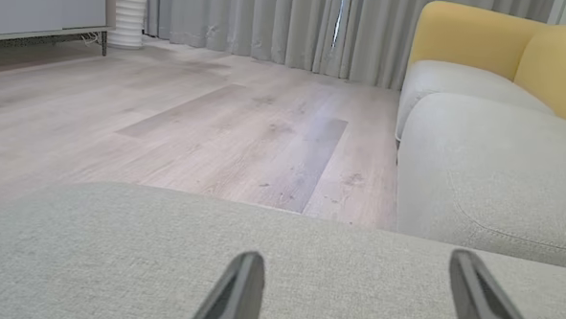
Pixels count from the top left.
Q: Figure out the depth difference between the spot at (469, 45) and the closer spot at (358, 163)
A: Roughly 0.85 m.
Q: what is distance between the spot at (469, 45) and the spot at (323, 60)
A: Roughly 1.32 m.
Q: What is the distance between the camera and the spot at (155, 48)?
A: Roughly 3.48 m.
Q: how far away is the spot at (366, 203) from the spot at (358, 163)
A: Roughly 0.38 m.
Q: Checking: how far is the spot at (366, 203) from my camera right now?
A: Roughly 1.43 m.
